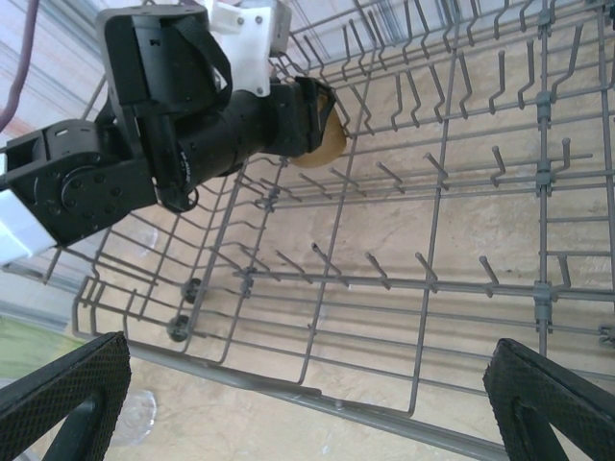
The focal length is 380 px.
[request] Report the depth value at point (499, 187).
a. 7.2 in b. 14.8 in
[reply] b
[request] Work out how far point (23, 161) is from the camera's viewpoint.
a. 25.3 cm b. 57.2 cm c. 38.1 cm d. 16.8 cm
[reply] a
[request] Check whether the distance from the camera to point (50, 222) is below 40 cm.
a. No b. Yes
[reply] b
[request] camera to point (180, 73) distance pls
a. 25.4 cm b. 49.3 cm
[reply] a
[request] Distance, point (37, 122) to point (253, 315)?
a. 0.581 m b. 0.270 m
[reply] a
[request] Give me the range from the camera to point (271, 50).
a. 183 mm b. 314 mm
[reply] b
